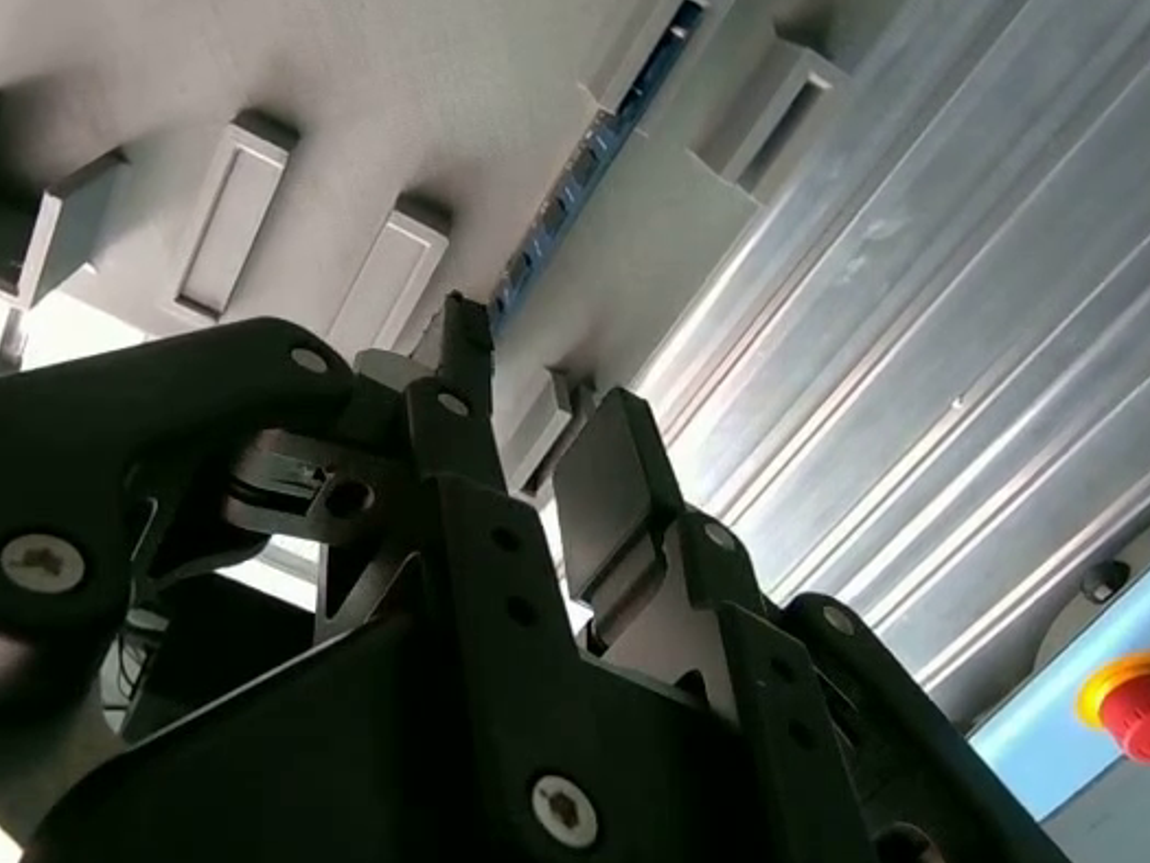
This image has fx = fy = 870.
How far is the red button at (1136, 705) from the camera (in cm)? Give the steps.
Physical size ~ 2.7 cm
Edges: (1136, 677), (1136, 758)
Size in pixels = 758 - 677 = 81 px
Distance from the camera = focal length * physical size / size in pixels = 870 * 2.7 / 81 = 29.0 cm
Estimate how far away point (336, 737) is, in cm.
7.1
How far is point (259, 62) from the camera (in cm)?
22.3
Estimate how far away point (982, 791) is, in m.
0.100
